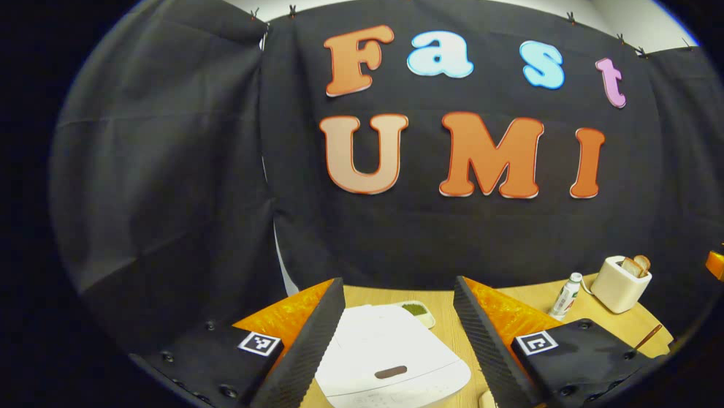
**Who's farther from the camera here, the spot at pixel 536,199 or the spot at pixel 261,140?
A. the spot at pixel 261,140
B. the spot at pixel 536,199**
A

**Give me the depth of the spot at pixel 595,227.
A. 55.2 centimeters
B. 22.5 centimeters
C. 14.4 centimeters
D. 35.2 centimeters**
A

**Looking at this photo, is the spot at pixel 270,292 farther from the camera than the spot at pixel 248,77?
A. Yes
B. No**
A

